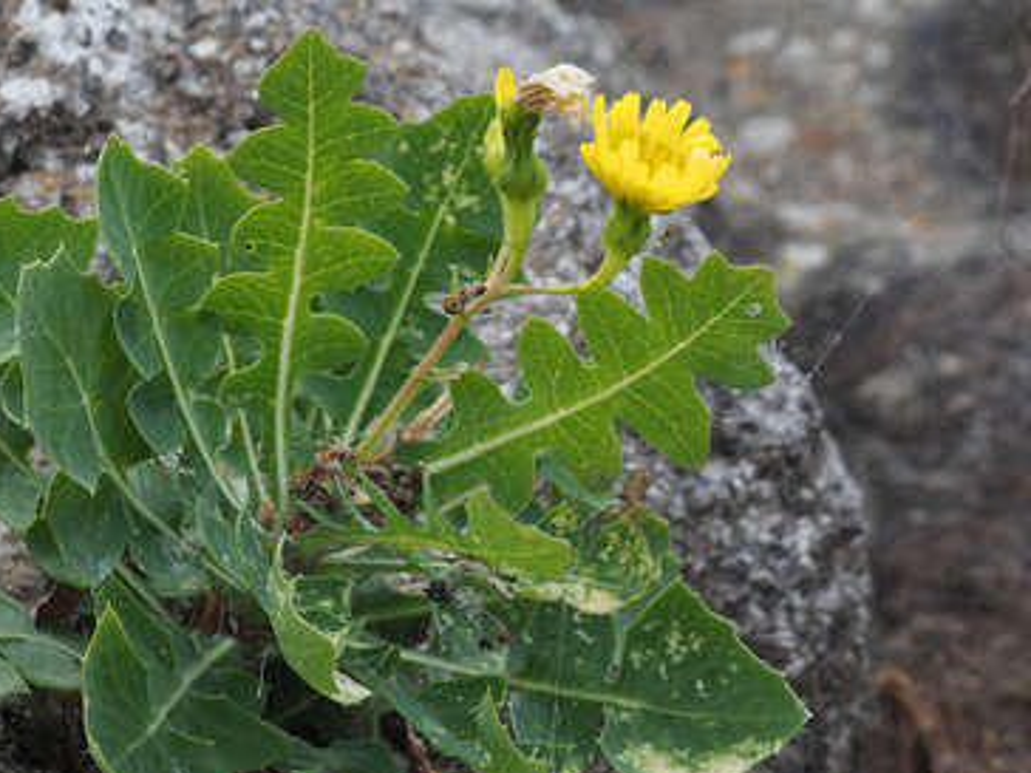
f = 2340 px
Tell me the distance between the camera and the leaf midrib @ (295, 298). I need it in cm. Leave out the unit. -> 52
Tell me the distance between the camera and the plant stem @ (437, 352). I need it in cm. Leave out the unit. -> 51
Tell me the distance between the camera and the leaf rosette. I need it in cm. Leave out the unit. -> 54
